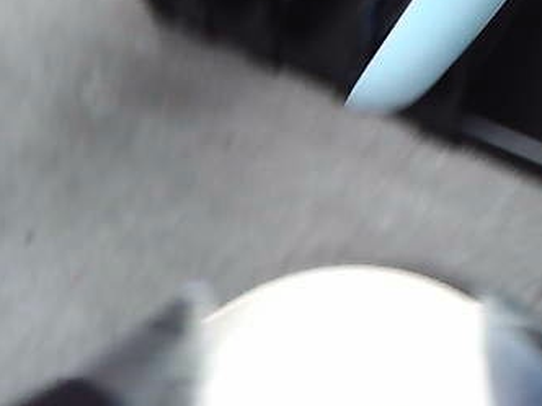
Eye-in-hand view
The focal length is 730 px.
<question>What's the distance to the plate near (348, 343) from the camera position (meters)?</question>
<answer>0.341 m</answer>
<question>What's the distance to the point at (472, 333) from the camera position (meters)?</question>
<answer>0.314 m</answer>
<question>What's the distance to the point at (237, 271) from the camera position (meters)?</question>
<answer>0.382 m</answer>
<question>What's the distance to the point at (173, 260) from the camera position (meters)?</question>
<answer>0.395 m</answer>
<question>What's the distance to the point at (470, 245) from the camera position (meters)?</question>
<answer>0.355 m</answer>
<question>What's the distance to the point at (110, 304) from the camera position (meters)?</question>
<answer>0.393 m</answer>
